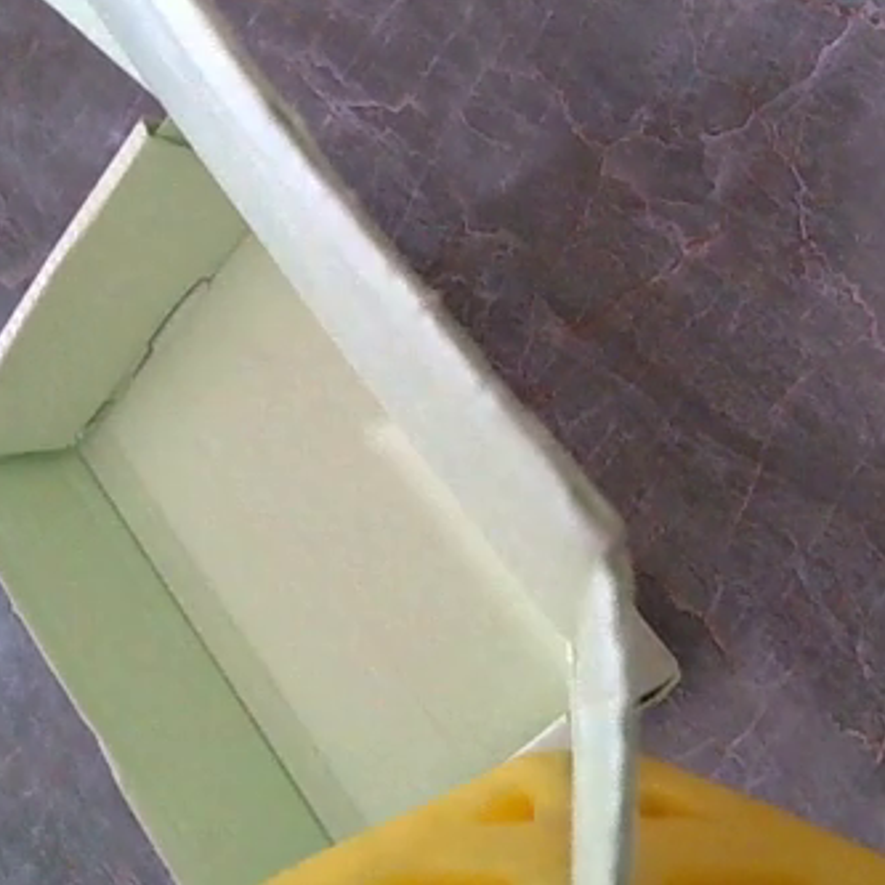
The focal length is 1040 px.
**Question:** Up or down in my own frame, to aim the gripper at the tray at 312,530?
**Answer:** down

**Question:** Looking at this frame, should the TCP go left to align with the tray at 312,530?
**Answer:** Yes

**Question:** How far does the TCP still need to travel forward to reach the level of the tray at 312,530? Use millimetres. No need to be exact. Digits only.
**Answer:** 139

